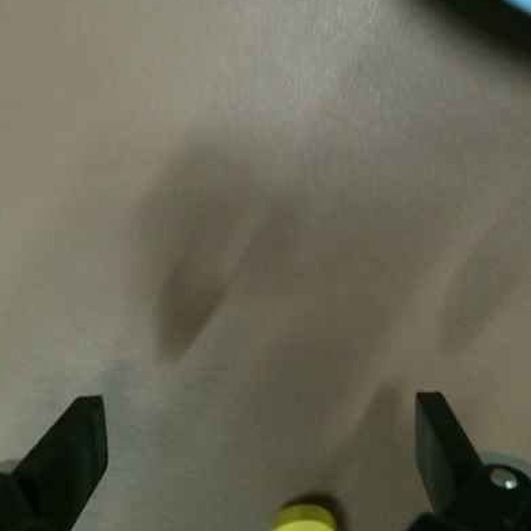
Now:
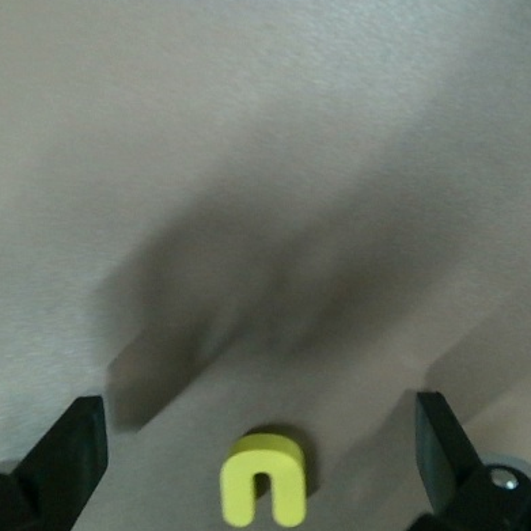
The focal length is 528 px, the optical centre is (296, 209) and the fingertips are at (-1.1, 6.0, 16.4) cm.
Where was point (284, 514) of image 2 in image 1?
out of view
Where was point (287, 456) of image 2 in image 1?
[318, 522]
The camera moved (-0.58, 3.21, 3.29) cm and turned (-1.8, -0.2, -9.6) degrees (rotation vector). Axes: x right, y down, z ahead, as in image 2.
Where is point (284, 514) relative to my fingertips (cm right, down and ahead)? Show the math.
Match in image 1: out of view, so can't triangulate
Depth by eye ≈ 14.6 cm
Right of the camera = (x - centre x) × depth / focal length = (284 - 296) × 14.6 / 528 = -0.3 cm
Down from the camera = (y - centre y) × depth / focal length = (514 - 209) × 14.6 / 528 = 8.4 cm
From the fingertips = (right, down, depth) - fingertips = (-0.3, 8.4, 14.6) - (-1.1, 6.0, 16.4) = (0.8, 2.4, -1.8) cm
Between the fingers? no
